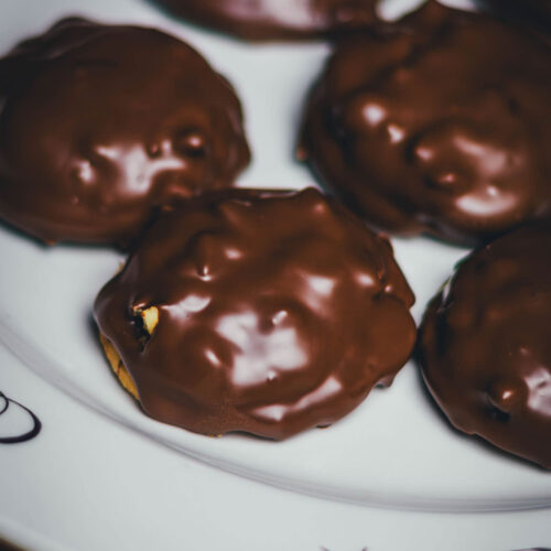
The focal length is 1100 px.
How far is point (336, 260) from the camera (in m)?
0.188
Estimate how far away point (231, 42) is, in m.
0.235
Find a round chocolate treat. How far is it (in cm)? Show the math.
Location: (256, 314)
Opposite edges: (99, 327), (412, 301)
Size in pixels = √((412 − 99)² + (327 − 301)²) = 314 px
True size ≈ 5.3 cm
Depth = focal length × true size / size in pixels = 1100 × 5.3 / 314 = 18.6 cm
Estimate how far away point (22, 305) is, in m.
0.204
